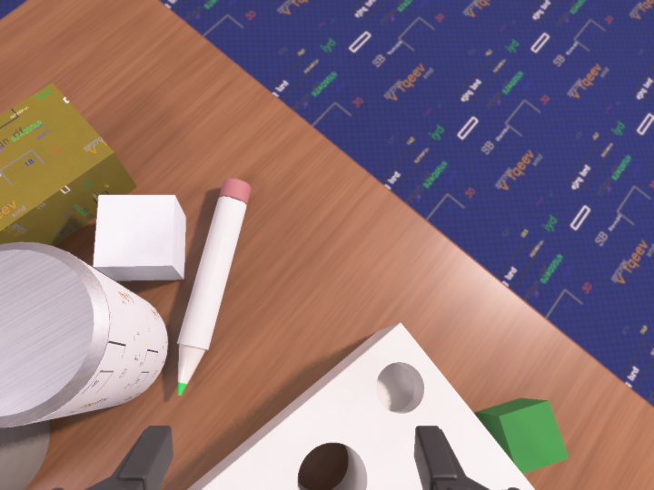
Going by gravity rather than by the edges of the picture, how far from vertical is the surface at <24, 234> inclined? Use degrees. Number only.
0

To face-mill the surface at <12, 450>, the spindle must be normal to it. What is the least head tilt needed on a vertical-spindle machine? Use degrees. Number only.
90

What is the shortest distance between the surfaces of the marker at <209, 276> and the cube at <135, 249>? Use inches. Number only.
0.3

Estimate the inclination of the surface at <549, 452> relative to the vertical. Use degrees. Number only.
90

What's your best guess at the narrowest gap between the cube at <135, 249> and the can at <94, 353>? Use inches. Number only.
0.3

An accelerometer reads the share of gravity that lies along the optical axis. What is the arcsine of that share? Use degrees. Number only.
73

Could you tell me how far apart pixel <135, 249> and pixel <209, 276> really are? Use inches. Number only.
1.8

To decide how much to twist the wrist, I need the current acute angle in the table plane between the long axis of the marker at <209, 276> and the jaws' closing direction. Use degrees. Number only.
78

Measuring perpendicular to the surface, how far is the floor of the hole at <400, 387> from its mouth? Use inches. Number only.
0.7

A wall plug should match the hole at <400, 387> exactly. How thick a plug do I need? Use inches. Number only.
1.0

